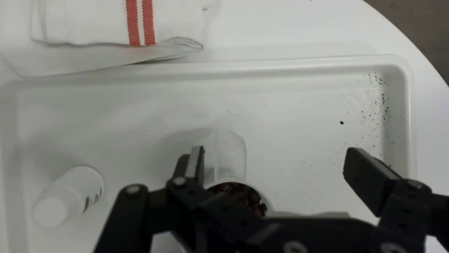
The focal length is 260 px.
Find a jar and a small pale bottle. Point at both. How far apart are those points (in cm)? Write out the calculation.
Jar: pixel (246, 196), depth ~ 22.7 cm
Small pale bottle: pixel (70, 196), depth ~ 22.0 cm
Offset across the image ~ 15.1 cm
Depth offset = 22.7 - 22.0 = 0.7 cm
Distance = sqrt(offset across the image**2 + depth offset**2) = sqrt(15.1**2 + 0.7**2) = 15.1 cm
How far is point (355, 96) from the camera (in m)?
0.31
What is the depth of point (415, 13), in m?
1.24
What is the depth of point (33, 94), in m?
0.27
